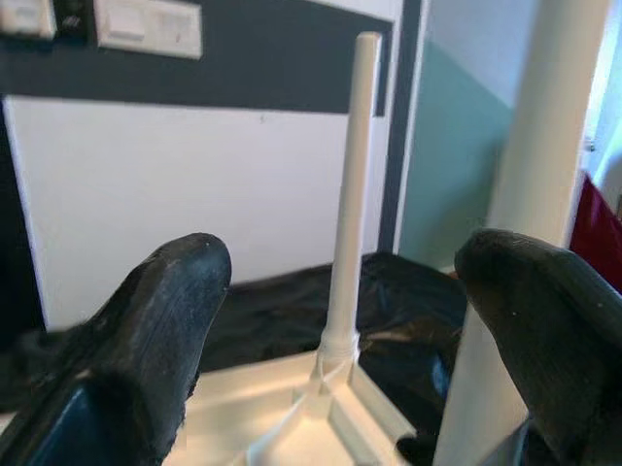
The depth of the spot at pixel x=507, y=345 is 8.2 cm.
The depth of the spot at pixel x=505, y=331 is 8.3 cm.
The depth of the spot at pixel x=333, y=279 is 47.7 cm.
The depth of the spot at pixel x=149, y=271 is 7.2 cm.
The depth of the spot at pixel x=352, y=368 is 48.3 cm.
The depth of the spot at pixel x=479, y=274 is 9.3 cm.
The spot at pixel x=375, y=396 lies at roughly 44.6 cm from the camera.
